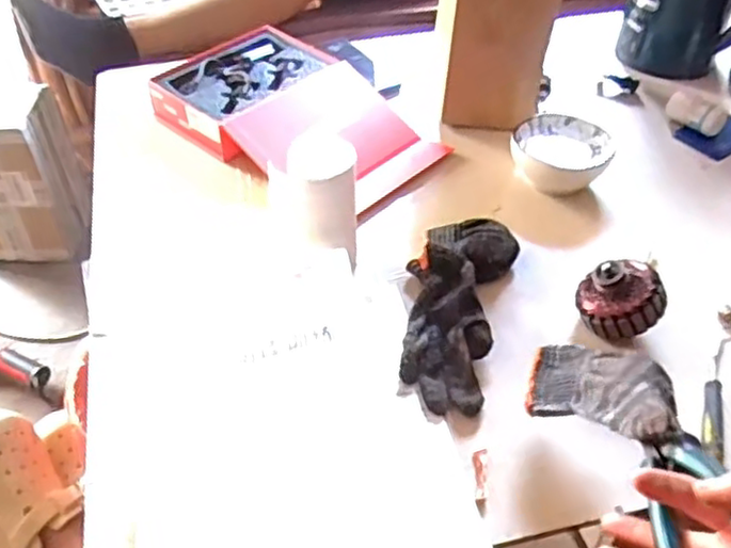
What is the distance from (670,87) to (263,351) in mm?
643

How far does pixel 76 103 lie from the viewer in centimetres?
128.9

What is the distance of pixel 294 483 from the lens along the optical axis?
0.59m

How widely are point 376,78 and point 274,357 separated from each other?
0.48 metres

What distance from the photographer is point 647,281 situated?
0.65m

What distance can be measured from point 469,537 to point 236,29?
101.3 cm

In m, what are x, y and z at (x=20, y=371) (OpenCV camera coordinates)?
(-0.541, 0.153, 1.132)

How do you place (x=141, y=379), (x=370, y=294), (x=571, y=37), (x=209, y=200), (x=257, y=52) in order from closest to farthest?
1. (x=141, y=379)
2. (x=370, y=294)
3. (x=209, y=200)
4. (x=257, y=52)
5. (x=571, y=37)

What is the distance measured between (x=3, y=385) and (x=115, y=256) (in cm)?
53.5

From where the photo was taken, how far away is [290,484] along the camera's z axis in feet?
1.93

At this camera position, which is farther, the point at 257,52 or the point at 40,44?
the point at 40,44

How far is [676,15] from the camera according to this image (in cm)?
94.3

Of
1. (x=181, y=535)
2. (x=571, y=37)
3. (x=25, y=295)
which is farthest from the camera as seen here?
(x=25, y=295)

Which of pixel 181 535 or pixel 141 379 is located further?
pixel 141 379

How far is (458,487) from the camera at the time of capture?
0.58 meters

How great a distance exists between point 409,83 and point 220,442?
22.67 inches

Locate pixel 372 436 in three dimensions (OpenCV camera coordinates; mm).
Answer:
(6, 138, 614)

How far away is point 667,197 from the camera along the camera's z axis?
0.81 m

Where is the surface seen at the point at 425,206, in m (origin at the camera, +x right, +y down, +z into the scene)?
(0.067, -0.076, 0.811)

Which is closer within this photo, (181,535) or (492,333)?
(181,535)

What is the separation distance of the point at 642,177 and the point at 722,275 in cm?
16.5

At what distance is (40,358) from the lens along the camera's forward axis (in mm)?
1186

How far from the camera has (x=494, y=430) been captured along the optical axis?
611 mm
